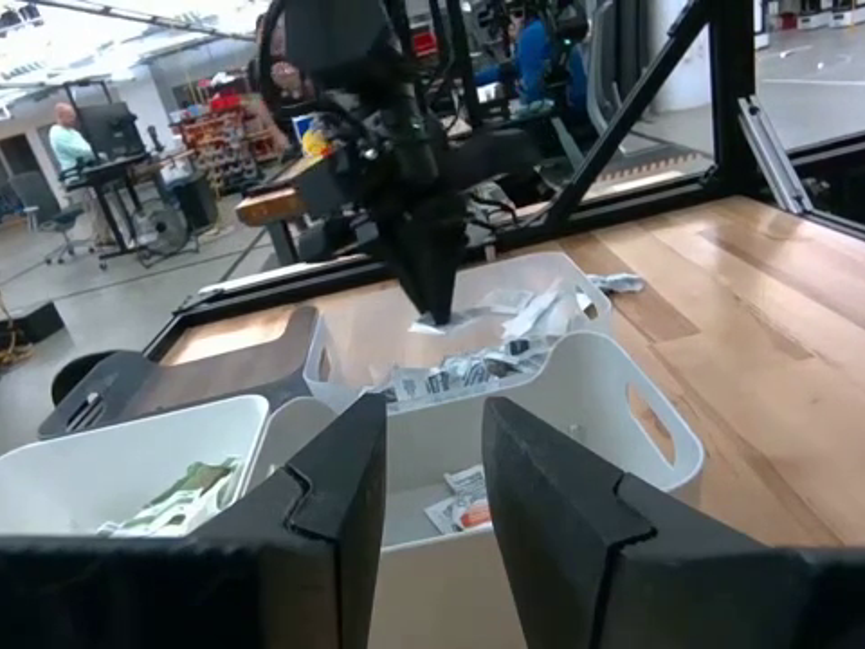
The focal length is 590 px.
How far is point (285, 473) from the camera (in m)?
0.073
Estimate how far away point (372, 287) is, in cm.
81.7
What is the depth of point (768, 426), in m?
0.343
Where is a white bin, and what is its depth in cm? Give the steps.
Location: (71, 484)
Endpoints: (84, 433), (104, 520)
Span in pixels = √((104 - 84)² + (520 - 433)²) = 89 px
Actual span ≈ 6.3 cm
Depth = focal length × actual span / span in pixels = 590 × 6.3 / 89 = 41.8 cm
